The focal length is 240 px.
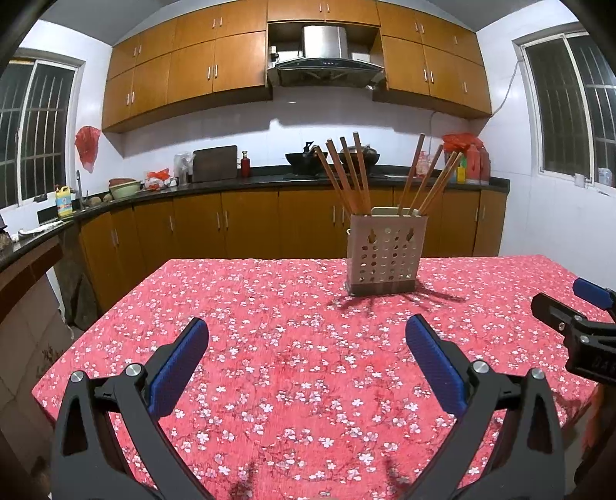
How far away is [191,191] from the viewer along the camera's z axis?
141.8 cm

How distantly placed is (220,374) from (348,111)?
6.898 ft

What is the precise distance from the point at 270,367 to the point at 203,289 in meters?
0.240

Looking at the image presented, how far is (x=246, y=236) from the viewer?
1.538 meters

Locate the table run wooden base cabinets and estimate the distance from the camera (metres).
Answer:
(250,227), 1.518 metres

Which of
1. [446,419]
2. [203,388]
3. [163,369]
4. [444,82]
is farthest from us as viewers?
[444,82]

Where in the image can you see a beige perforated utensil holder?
(385, 254)

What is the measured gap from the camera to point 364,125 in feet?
5.993

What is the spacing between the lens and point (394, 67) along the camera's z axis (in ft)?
4.389

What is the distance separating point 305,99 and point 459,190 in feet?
4.768

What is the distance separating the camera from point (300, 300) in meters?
0.393

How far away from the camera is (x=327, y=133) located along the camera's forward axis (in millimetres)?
1847

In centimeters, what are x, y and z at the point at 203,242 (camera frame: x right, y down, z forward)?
(-71.7, -5.2, 153.8)

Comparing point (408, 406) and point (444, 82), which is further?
point (444, 82)

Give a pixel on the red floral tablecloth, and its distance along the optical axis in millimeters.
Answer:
[293, 346], 285 millimeters

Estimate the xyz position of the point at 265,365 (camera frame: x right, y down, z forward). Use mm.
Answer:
(-49, 135, 252)

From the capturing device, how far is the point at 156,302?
1.208 ft

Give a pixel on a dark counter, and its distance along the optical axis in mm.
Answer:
(231, 183), 1513 mm

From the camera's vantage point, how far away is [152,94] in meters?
1.311

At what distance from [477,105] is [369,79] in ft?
3.379

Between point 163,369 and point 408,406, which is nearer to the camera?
point 163,369
